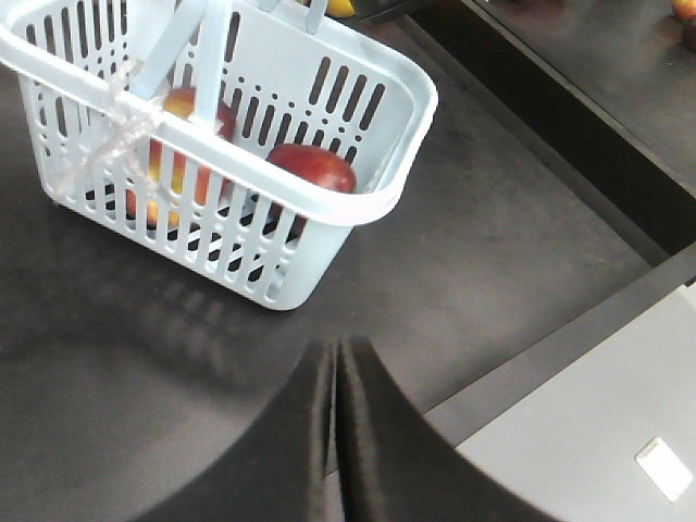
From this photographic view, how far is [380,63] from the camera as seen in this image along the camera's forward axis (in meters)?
0.421

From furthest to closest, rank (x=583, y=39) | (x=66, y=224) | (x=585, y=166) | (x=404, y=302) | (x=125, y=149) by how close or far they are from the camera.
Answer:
(x=583, y=39) → (x=585, y=166) → (x=404, y=302) → (x=66, y=224) → (x=125, y=149)

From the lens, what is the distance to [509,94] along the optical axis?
2.429 ft

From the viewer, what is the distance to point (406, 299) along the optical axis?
0.469 metres

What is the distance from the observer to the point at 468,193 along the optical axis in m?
0.593

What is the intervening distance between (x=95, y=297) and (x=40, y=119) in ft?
0.408

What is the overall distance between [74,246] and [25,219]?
4.2 cm

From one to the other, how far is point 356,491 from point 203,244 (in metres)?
0.322

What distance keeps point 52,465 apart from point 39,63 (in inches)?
8.79

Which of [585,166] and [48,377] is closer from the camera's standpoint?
[48,377]

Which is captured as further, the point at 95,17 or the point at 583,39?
the point at 583,39

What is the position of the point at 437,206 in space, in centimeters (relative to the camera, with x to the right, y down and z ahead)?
(10.7, -4.1, 56.4)

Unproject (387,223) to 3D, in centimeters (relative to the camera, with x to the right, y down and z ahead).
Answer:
(5.1, -2.1, 52.2)

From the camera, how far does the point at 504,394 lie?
352 mm

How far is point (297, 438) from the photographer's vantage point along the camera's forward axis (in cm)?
7.6

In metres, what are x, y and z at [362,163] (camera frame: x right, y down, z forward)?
(0.024, -0.072, 0.474)

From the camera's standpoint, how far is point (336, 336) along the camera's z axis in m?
0.421

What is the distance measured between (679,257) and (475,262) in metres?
0.186

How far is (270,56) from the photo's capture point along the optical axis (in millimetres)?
444

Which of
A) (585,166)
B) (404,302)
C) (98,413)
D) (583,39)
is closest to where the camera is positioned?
(98,413)

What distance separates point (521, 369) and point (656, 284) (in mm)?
192

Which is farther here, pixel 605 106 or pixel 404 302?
pixel 605 106

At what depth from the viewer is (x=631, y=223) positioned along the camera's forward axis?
65.1 centimetres
